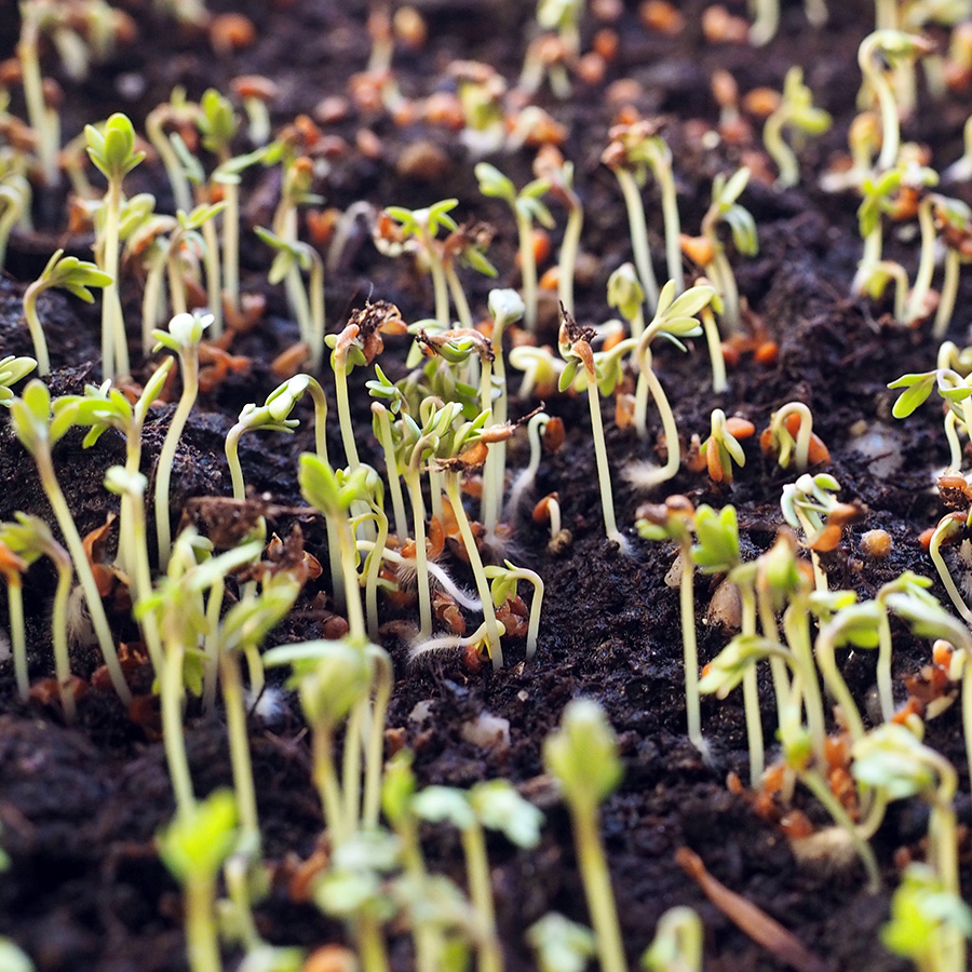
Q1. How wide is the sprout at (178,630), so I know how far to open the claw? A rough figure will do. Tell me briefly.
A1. 5 millimeters

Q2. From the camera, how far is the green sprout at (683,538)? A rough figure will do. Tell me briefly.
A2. That's 151 millimeters.

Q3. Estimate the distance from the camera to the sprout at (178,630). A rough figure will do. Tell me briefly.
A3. 141 millimeters.

